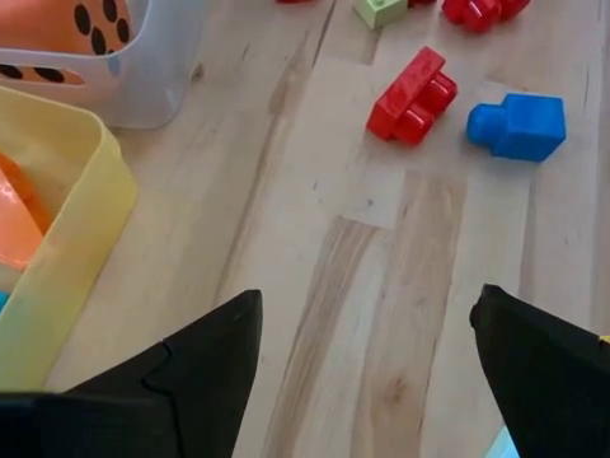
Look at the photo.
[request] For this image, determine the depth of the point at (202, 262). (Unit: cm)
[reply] Approx. 27.1 cm
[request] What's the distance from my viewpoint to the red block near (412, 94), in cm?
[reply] Approx. 27.2 cm
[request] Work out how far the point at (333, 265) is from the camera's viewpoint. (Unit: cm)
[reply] Approx. 26.7 cm
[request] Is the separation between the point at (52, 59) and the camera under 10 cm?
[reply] No
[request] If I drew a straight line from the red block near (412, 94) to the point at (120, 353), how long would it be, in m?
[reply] Approx. 0.247 m
